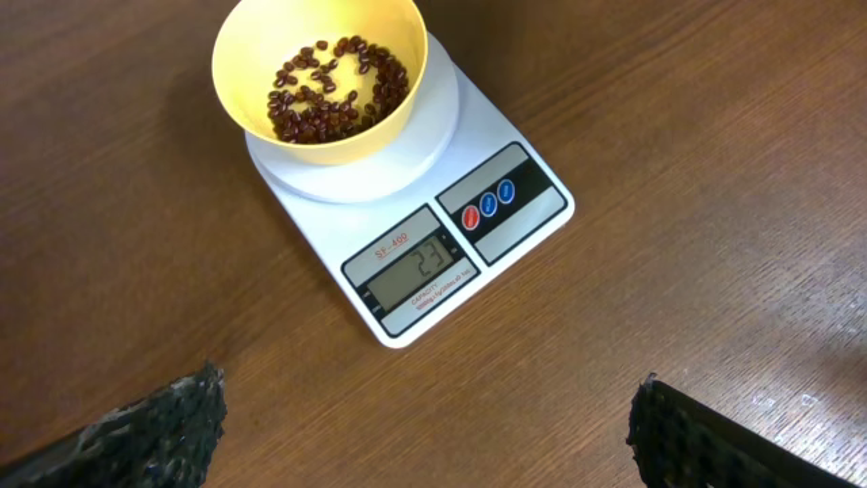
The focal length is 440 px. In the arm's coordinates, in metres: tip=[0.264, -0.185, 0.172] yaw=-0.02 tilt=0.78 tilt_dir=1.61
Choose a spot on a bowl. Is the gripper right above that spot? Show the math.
Bowl: at (268, 27)
Going straight down, the gripper lands at: (448, 395)
Offset right in the image: about -0.108 m
Offset up in the image: about 0.212 m
Image right, in the arm's axes = (cos(yaw), sin(yaw)) = (cos(-0.02), sin(-0.02)) = (1.000, -0.020)
Image up, in the arm's axes = (-sin(yaw), cos(yaw)) = (0.020, 1.000)
Move = offset right * image right + offset up * image up = -0.108 * (1.000, -0.020) + 0.212 * (0.020, 1.000) = (-0.104, 0.214) m
Target = tip + move = (0.264, -0.185) + (-0.104, 0.214) = (0.160, 0.029) m
Length of the move = sqrt((-0.104)^2 + 0.214^2) = 0.238 m
Lined up (within 0.02 m)? 0.238 >= 0.02, so no
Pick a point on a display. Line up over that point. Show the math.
Display: at (426, 259)
Going straight down, the gripper lands at: (448, 395)
Offset right in the image: about -0.014 m
Offset up in the image: about 0.081 m
Image right, in the arm's axes = (cos(yaw), sin(yaw)) = (cos(-0.02), sin(-0.02)) = (1.000, -0.020)
Image up, in the arm's axes = (-sin(yaw), cos(yaw)) = (0.020, 1.000)
Move = offset right * image right + offset up * image up = -0.014 * (1.000, -0.020) + 0.081 * (0.020, 1.000) = (-0.012, 0.081) m
Target = tip + move = (0.264, -0.185) + (-0.012, 0.081) = (0.252, -0.104) m
Length of the move = sqrt((-0.012)^2 + 0.081^2) = 0.082 m
Lined up before the move (within 0.02 m)? 0.082 >= 0.02, so no
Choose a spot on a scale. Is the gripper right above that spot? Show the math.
Scale: at (420, 217)
Going straight down, the gripper lands at: (448, 395)
Offset right in the image: about -0.017 m
Offset up in the image: about 0.107 m
Image right, in the arm's axes = (cos(yaw), sin(yaw)) = (cos(-0.02), sin(-0.02)) = (1.000, -0.020)
Image up, in the arm's axes = (-sin(yaw), cos(yaw)) = (0.020, 1.000)
Move = offset right * image right + offset up * image up = -0.017 * (1.000, -0.020) + 0.107 * (0.020, 1.000) = (-0.015, 0.107) m
Target = tip + move = (0.264, -0.185) + (-0.015, 0.107) = (0.249, -0.078) m
Length of the move = sqrt((-0.015)^2 + 0.107^2) = 0.108 m
Lined up (within 0.02 m)? 0.108 >= 0.02, so no
